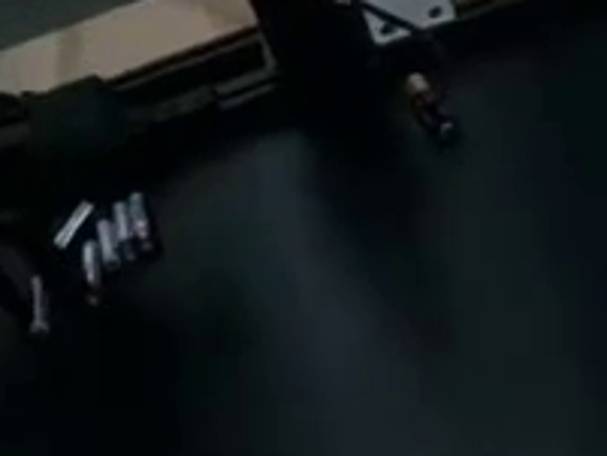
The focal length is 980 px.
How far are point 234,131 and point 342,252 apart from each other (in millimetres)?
135

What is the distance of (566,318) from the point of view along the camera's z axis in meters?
0.439

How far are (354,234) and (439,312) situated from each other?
0.253 ft

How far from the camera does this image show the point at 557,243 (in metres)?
0.471

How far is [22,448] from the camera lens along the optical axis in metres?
0.505

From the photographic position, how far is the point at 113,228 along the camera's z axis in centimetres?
58.6

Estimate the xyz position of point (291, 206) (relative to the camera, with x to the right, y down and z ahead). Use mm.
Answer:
(-4, -11, 557)

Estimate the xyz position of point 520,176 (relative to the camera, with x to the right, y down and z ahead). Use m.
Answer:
(0.115, -0.027, 0.510)

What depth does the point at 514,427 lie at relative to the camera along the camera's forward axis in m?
0.410

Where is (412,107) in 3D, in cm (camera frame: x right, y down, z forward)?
(6.5, -7.0, 57.6)

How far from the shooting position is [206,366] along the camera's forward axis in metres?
0.499

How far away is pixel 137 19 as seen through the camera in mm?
744

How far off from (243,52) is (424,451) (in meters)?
0.320

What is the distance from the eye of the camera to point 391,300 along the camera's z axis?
19.09 inches

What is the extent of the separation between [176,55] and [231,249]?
0.176 metres

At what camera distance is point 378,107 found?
0.588m
